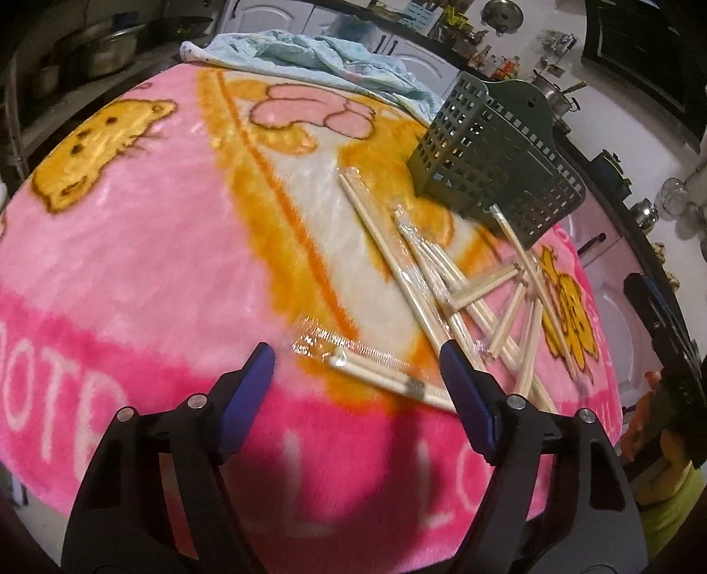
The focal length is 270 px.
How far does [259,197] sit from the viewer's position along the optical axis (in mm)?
158

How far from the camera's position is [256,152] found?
0.593ft

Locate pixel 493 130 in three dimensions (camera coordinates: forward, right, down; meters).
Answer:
(0.177, 0.115, -0.124)

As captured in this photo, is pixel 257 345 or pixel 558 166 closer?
pixel 257 345

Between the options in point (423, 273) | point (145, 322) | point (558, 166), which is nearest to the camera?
point (145, 322)

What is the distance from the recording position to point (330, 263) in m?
0.154

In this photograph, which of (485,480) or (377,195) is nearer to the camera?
(485,480)

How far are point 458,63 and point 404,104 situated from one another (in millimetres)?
1167

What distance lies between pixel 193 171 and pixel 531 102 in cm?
32.7

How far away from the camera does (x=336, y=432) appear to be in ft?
0.349

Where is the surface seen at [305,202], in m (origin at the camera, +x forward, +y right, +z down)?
(0.172, -0.031, -0.051)

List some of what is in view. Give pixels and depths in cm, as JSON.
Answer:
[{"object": "pink blanket", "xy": [145, 247], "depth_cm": 11.0}]

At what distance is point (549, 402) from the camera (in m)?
0.167

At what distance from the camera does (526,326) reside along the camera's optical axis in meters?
0.201

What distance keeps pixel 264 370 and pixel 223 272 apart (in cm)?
5.5

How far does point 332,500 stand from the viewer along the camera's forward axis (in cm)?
8.8

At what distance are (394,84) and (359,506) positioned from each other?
507 millimetres

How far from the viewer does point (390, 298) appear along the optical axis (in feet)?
0.523
